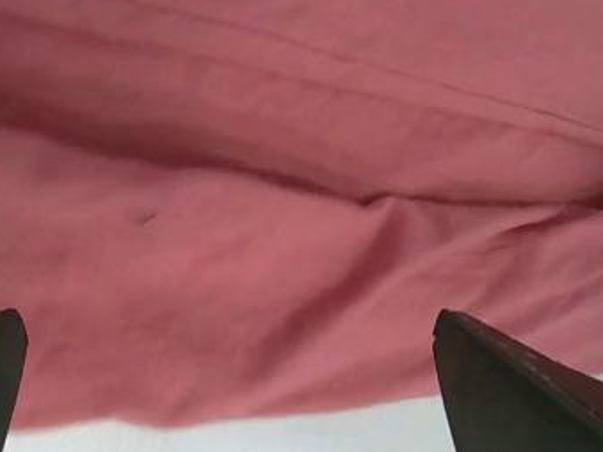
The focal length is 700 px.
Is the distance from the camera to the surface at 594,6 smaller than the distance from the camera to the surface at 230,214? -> no
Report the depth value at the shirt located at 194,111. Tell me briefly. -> 22.9 cm, roughly.
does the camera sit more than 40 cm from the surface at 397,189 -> no
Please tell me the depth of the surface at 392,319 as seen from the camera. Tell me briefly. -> Roughly 29.0 cm.
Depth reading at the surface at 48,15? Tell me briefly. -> Around 19.8 cm.
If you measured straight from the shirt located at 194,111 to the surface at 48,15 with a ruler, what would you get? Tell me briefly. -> ~5.4 cm
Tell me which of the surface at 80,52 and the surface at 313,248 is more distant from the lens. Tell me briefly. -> The surface at 313,248 is deeper.
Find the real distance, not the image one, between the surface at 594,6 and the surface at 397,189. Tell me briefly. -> About 11.3 cm.
